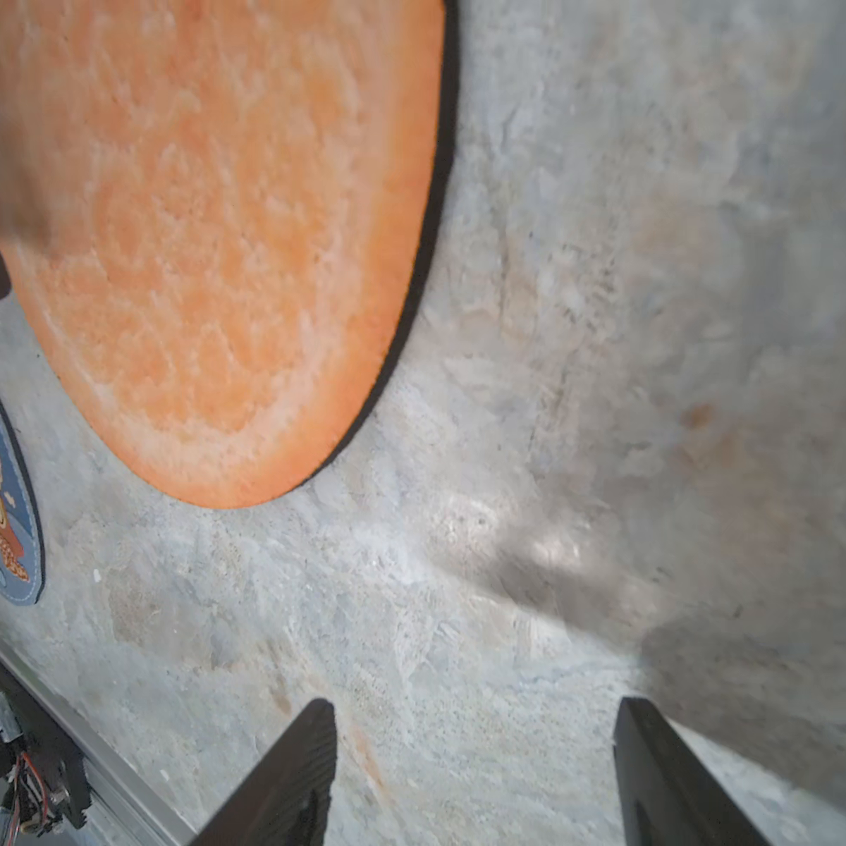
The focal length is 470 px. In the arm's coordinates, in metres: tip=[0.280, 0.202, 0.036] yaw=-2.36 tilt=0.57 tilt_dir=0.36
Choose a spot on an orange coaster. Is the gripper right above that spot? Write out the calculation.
Orange coaster: at (206, 145)
Spot straight below the gripper: (528, 645)
Offset right in the image ≈ -0.086 m
Offset up in the image ≈ 0.111 m
Image right, in the arm's axes = (cos(yaw), sin(yaw)) = (cos(-2.36), sin(-2.36)) = (-0.710, -0.704)
Image up, in the arm's axes = (-sin(yaw), cos(yaw)) = (0.704, -0.710)
Move = offset right × image right + offset up × image up = -0.086 × (-0.710, -0.704) + 0.111 × (0.704, -0.710) = (0.139, -0.018) m
Target = tip + move = (0.280, 0.202) + (0.139, -0.018) = (0.419, 0.184) m
Length of the move = √(0.139² + (-0.018)²) = 0.140 m
Lined up (within 0.02 m)? 0.140 ≥ 0.02, so no
